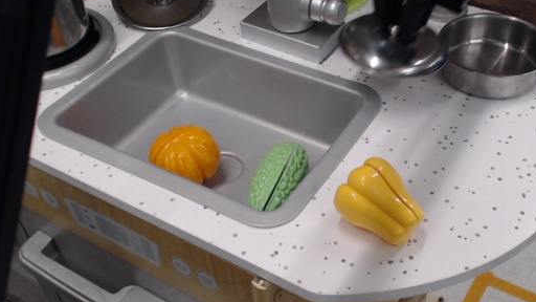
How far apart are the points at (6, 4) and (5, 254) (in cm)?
7.4
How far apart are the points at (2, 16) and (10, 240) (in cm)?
6.7
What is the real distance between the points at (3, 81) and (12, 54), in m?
0.008
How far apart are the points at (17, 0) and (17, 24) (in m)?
0.006
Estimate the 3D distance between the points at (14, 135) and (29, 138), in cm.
0.6
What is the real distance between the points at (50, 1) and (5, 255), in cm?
7.6
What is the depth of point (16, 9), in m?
0.167
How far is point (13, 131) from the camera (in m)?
0.179
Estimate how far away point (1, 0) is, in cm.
16.2
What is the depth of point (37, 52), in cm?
17.7
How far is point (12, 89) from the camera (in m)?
0.174
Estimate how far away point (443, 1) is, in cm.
48.3
